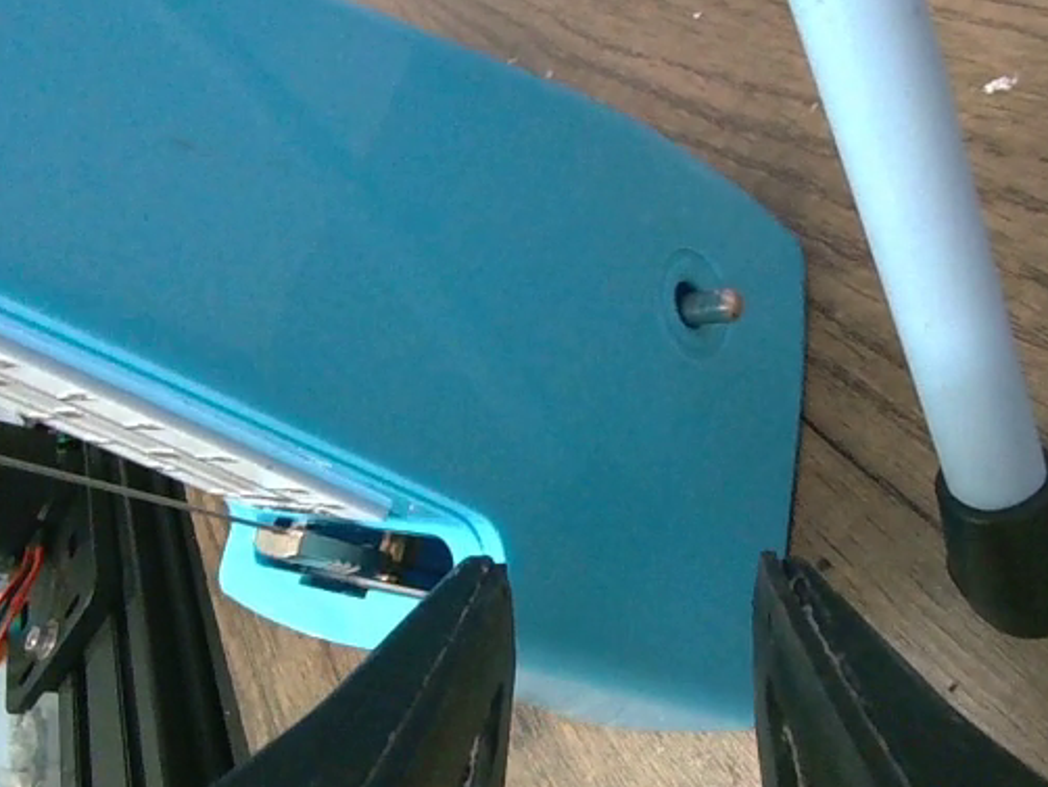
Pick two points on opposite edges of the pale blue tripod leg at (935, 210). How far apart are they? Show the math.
Real span ≈ 1.2 cm
Endpoints: (866, 231), (976, 198)
Span in pixels = √((976 − 866)² + (231 − 198)²) = 115 px
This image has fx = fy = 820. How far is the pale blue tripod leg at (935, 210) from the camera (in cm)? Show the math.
Distance from the camera = focal length × real span ÷ span in pixels = 820 × 1.2 ÷ 115 = 8.6 cm
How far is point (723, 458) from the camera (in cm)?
14.2
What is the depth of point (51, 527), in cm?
36.7
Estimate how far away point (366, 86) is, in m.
0.115
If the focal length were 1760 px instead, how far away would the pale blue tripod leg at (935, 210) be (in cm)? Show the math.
Distance from the camera = focal length × real span ÷ span in pixels = 1760 × 1.2 ÷ 115 = 18.4 cm
